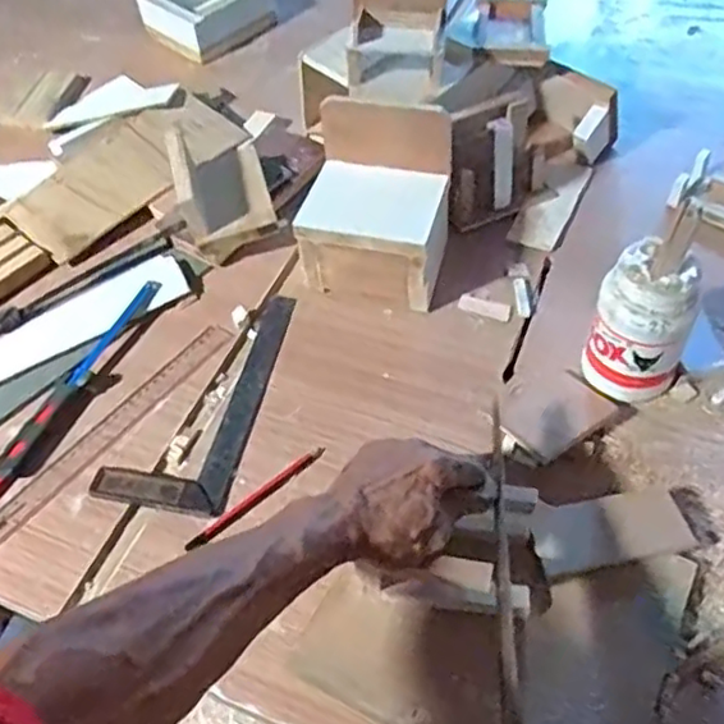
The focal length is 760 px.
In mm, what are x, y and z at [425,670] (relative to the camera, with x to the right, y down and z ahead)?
(44, 215, 527)

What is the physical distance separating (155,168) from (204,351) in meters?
0.257

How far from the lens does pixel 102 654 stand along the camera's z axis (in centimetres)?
33.7

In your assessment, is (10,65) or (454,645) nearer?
(454,645)

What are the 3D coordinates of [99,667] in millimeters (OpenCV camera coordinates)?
(-116, 134, 333)

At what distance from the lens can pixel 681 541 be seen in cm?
56.7

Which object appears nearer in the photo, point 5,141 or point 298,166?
point 298,166

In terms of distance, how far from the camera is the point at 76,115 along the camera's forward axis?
1.002 m

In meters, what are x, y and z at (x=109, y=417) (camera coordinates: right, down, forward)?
(-0.234, 0.051, 0.701)

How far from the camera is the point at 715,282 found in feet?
2.478

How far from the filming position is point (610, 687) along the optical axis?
1.700 feet

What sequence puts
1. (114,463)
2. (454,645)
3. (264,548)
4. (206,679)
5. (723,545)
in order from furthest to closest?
(114,463) → (723,545) → (454,645) → (264,548) → (206,679)

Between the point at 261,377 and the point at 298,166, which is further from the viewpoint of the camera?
the point at 298,166

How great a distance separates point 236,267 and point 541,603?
0.455 meters

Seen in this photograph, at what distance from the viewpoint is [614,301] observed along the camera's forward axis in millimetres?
611

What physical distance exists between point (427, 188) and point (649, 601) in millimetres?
416

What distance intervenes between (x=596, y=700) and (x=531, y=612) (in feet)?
0.227

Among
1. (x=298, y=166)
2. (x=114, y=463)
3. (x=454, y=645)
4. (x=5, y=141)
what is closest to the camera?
(x=454, y=645)

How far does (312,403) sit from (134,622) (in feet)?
1.157

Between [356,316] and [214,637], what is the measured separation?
426 mm

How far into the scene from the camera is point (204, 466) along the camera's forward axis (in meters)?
0.656

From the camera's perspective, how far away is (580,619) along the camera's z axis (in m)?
0.546

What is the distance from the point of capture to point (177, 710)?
0.370m
